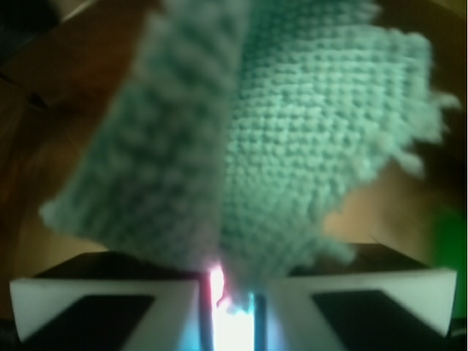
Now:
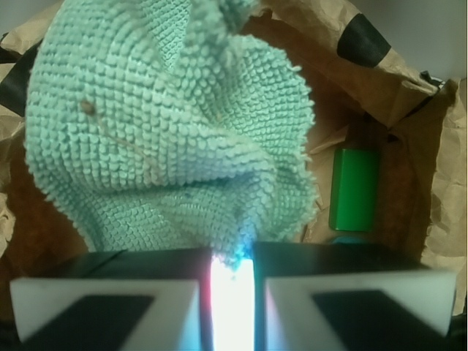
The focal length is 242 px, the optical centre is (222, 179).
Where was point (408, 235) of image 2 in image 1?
out of view
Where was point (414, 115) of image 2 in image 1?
out of view
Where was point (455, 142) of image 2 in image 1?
out of view
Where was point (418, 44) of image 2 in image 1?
out of view
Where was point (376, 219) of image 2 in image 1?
out of view
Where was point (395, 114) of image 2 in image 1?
out of view
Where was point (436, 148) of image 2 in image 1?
out of view
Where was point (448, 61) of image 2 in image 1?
out of view
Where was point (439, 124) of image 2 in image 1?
out of view
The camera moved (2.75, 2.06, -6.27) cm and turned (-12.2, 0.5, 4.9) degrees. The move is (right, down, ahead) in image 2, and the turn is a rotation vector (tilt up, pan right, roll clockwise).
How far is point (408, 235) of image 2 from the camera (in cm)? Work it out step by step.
In image 1: out of view, so can't triangulate
Depth ≈ 17.5 cm
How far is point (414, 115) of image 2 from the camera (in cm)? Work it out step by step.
In image 1: out of view, so can't triangulate
Depth ≈ 10.6 cm
